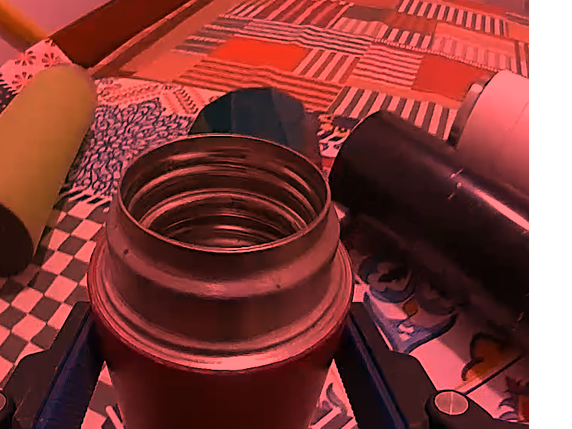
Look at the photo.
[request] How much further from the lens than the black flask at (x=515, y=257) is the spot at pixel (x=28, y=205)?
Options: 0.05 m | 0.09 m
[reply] 0.05 m
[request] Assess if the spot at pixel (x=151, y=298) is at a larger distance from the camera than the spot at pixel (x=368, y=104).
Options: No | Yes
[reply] No
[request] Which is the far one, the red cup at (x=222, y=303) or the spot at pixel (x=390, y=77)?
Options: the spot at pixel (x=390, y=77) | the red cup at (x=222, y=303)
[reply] the spot at pixel (x=390, y=77)
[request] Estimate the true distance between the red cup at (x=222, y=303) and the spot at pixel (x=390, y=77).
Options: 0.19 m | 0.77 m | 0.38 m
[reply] 0.77 m
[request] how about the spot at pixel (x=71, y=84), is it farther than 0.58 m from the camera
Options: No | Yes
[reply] No
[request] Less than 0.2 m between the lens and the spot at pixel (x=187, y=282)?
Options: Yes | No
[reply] Yes
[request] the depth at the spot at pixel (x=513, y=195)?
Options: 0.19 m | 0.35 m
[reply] 0.19 m
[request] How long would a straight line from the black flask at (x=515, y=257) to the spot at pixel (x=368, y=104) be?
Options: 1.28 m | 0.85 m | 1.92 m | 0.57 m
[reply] 0.57 m
